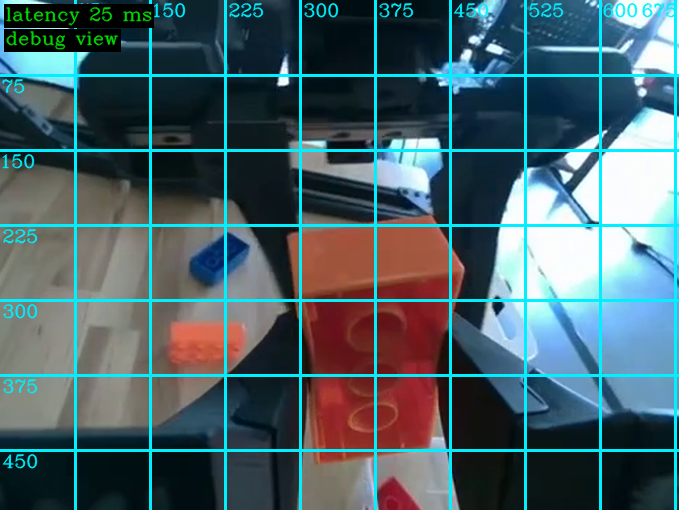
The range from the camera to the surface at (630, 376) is 6.7 feet.
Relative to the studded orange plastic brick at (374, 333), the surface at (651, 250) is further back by 9.7 feet.
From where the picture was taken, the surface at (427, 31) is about 0.6 feet away.
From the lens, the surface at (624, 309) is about 8.0 feet away.
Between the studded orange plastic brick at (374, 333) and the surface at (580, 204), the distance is 11.6 feet.
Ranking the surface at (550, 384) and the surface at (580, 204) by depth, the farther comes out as the surface at (580, 204).
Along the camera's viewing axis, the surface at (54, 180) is 1.7 feet out.
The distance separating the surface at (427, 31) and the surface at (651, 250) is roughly 11.4 feet.
